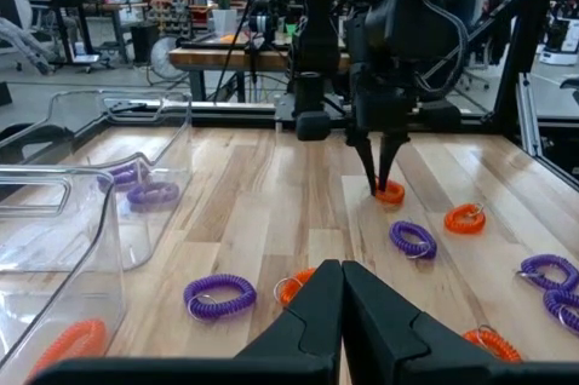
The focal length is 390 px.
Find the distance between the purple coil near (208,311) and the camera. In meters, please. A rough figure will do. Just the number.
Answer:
0.29
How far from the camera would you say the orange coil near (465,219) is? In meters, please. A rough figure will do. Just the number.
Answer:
0.43
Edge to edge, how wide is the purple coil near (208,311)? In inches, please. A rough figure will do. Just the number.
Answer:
2
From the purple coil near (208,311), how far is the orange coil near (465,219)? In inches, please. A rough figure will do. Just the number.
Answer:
11
